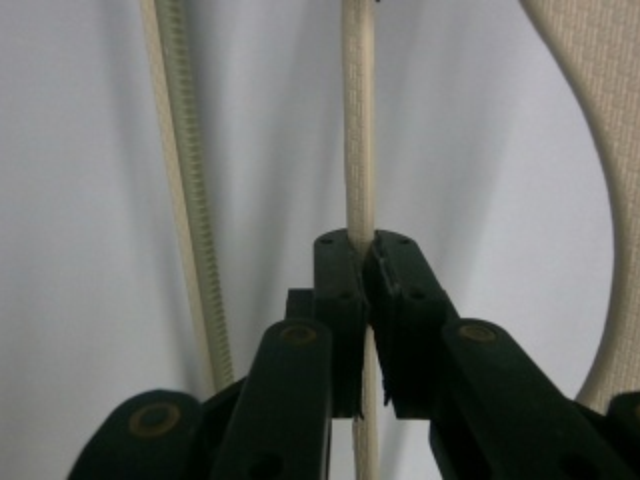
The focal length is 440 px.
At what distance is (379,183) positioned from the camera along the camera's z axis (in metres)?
0.174

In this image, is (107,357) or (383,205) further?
(383,205)

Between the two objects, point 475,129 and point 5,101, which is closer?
point 5,101

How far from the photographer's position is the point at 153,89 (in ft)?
0.447

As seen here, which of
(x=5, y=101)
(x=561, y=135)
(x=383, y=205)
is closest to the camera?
(x=5, y=101)

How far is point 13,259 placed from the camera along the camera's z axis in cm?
13.6

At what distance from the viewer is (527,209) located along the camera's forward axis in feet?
0.662

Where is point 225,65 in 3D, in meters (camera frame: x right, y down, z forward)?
(-0.032, -0.059, 0.146)

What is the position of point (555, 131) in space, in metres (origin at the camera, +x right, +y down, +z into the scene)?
(0.109, -0.050, 0.199)

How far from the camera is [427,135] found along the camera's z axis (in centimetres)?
17.7

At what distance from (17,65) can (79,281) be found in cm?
6.8

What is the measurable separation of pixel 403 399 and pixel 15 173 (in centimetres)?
13.0

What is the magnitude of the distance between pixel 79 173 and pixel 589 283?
23.8 cm

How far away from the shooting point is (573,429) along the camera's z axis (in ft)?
0.166

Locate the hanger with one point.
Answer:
(359, 151)

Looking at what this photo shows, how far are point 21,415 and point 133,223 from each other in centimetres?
7.5

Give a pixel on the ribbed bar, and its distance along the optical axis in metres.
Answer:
(185, 191), 0.145 metres

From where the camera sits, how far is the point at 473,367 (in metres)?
0.061

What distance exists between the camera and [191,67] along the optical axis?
0.466 feet
